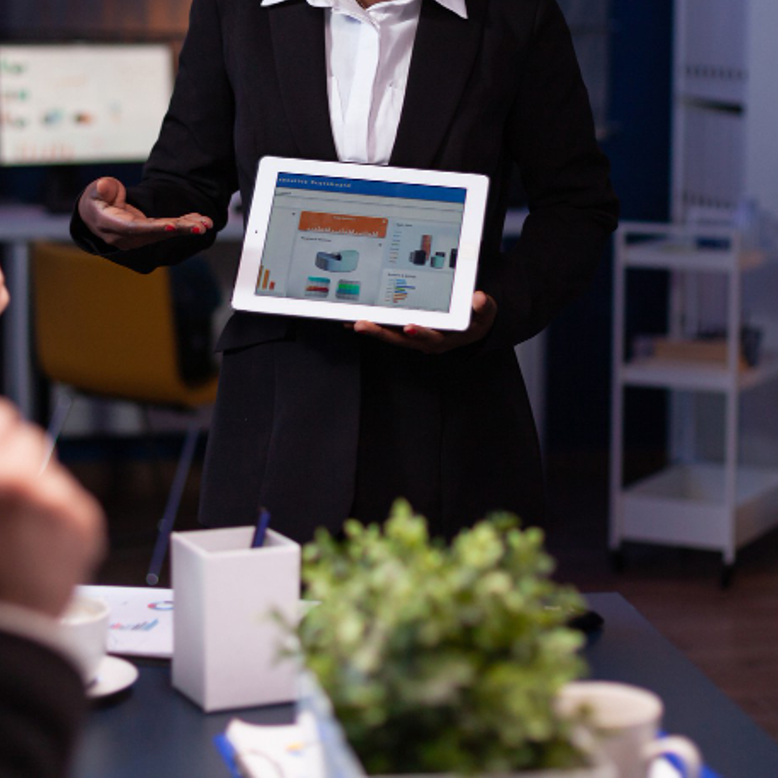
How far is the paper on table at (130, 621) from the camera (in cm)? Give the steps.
Endpoints: (77, 592), (173, 592)
Real span: about 8.9 cm
Apparent span = 173 - 77 = 96 px
Focal length: about 1540 px
Depth = focal length * real span / apparent span = 1540 * 8.9 / 96 = 142.8 cm
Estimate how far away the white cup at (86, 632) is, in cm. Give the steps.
Endpoints: (93, 598), (87, 683)
Real span: about 6.8 cm
Apparent span = sqrt((93 - 87)^2 + (683 - 598)^2) = 85 px
Depth = focal length * real span / apparent span = 1540 * 6.8 / 85 = 123.2 cm
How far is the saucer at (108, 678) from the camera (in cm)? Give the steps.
Endpoints: (117, 656), (96, 702)
Real span: about 4.1 cm
Apparent span = sqrt((117 - 96)^2 + (702 - 656)^2) = 51 px
Depth = focal length * real span / apparent span = 1540 * 4.1 / 51 = 123.8 cm
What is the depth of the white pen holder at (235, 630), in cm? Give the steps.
Endpoints: (235, 526), (235, 709)
Real span: about 14.5 cm
Apparent span = 709 - 526 = 183 px
Depth = focal length * real span / apparent span = 1540 * 14.5 / 183 = 122.0 cm
